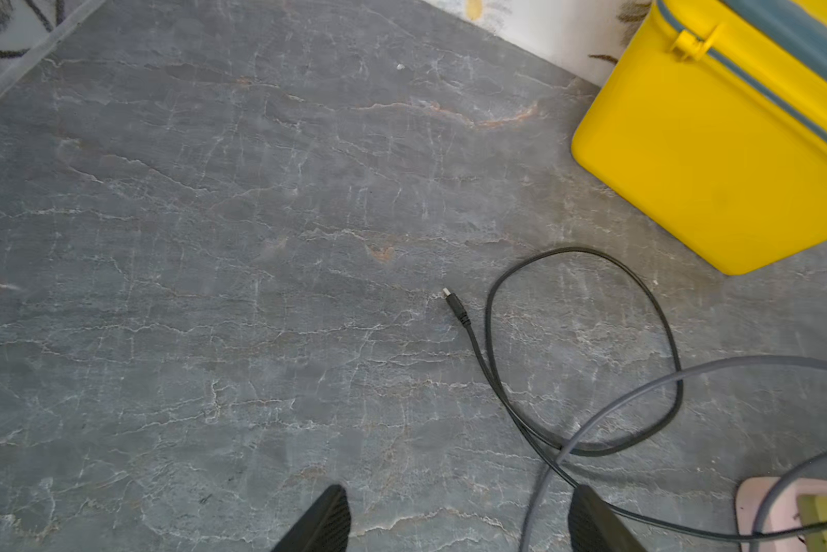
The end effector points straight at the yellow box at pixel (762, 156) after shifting 214 mm to the right and 67 mm up.
